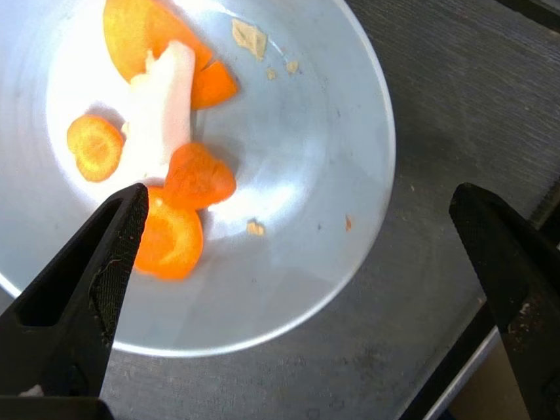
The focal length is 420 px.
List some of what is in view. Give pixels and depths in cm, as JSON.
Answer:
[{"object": "scraps", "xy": [172, 240], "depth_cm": 14.7}, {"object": "tray", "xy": [470, 108], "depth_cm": 15.5}, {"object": "dish", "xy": [273, 142], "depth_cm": 15.7}]

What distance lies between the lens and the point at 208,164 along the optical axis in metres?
0.15

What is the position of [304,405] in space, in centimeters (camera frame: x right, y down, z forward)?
(1.2, 9.5, 20.2)

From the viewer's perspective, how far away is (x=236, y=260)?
0.544 ft

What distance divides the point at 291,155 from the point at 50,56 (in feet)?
0.29

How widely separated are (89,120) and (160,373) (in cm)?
11.8

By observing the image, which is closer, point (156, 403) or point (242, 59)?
point (242, 59)

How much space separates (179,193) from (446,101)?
0.331 ft

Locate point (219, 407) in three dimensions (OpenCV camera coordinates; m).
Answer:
(-0.029, 0.095, 0.201)

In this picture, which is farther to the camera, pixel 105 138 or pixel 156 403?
pixel 156 403

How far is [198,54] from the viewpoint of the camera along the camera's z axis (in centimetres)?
14.4

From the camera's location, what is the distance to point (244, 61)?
0.481 ft

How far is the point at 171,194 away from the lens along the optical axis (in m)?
0.15

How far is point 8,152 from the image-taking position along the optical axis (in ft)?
0.45

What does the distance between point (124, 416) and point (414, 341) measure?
5.64 inches

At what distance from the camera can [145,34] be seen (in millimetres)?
138

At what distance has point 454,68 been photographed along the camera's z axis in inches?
5.89
